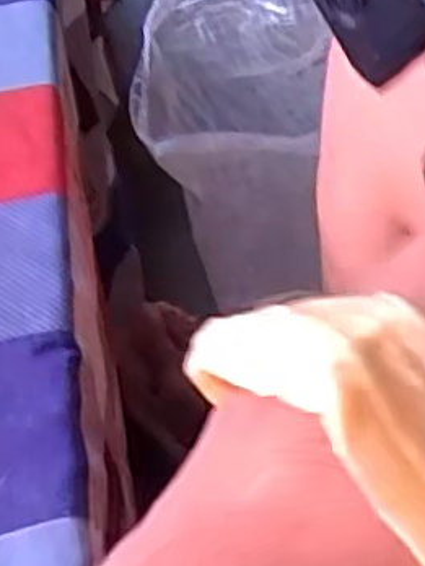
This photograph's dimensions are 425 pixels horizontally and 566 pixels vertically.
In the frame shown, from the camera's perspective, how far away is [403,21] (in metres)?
0.188

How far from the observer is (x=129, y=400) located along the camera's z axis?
67.3 cm

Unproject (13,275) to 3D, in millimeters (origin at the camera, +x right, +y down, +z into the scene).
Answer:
(-84, -4, 389)

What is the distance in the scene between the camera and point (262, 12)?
0.526 metres

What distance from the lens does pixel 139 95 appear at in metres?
0.533

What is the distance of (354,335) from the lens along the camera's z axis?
134 mm

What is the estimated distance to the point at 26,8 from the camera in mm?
498

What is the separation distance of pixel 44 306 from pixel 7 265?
31 mm

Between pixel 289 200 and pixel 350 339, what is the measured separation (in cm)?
42.3

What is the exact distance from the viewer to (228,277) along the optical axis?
1.933ft

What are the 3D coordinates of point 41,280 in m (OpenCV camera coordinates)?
(-0.071, -0.002, 0.385)

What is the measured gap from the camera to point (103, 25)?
110.4cm

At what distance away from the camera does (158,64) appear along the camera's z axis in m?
0.537

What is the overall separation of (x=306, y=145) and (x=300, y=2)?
0.088 m

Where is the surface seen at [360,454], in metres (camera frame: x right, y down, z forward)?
(0.019, 0.022, 0.123)
